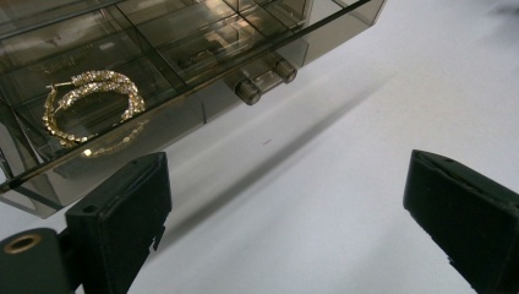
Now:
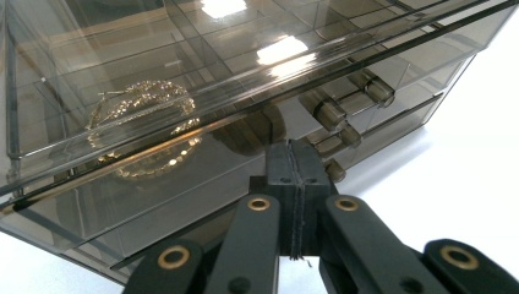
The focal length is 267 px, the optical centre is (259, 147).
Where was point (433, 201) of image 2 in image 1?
[299, 104]
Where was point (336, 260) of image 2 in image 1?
on the gripper
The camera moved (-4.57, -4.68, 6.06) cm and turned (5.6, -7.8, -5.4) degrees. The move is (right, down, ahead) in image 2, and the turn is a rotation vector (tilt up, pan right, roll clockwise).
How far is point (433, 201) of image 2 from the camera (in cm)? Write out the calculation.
In image 1: (299, 104)
Lens distortion: small
Without the rotation = (299, 104) rotated by (-5.6, 7.8, 5.4) degrees = (339, 135)
Parallax in x = 339 − 433 = -94 px
Pixels from centre = 339 − 259 = 80 px
Depth = (focal length × move right − pixels from centre × move ahead) ÷ parallax = (267 × (-4.57) − 80 × 6.06) ÷ (-94) = (-1220.19 − 484.8) ÷ (-94) = -1704.99 ÷ (-94) = 18.1 cm
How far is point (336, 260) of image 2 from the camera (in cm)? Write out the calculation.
In image 1: it moves with the camera, so can't triangulate
Estimated depth ≈ 7.0 cm
